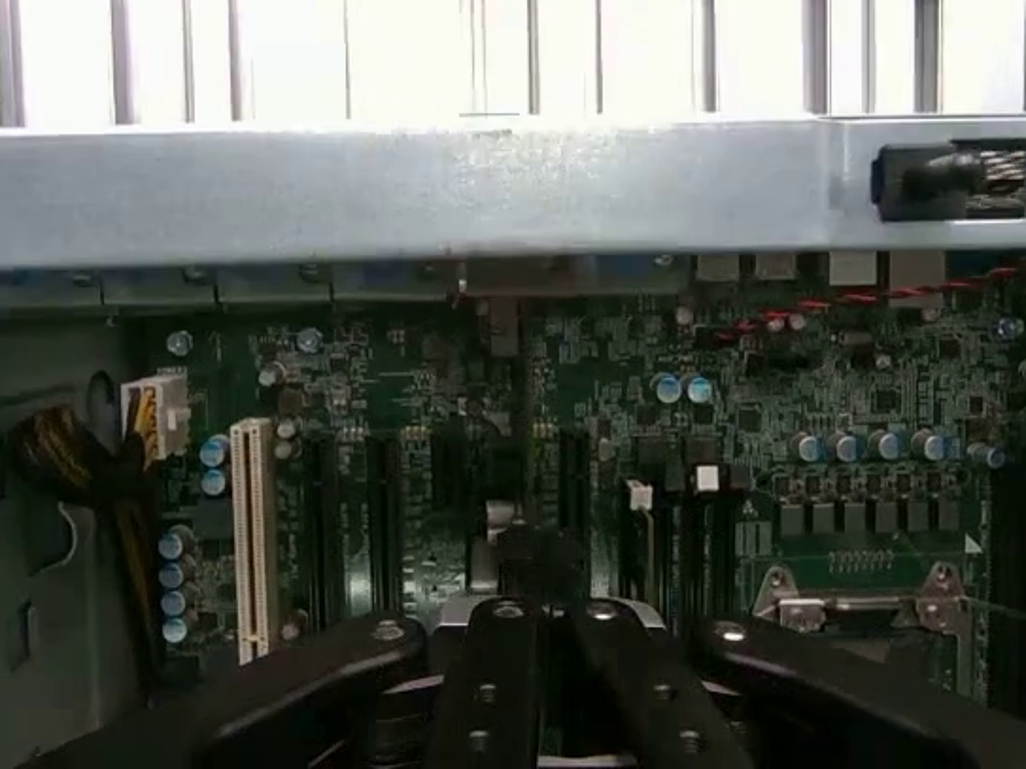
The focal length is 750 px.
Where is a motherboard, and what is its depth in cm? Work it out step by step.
Location: (775, 439)
Edges: (163, 476), (998, 476)
Span in the image = 998 - 163 = 835 px
True span ≈ 27.4 cm
Depth = focal length × true span / span in the image = 750 × 27.4 / 835 = 24.6 cm
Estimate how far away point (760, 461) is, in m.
0.243
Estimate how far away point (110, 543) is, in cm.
22.2
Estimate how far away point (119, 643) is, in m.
0.227
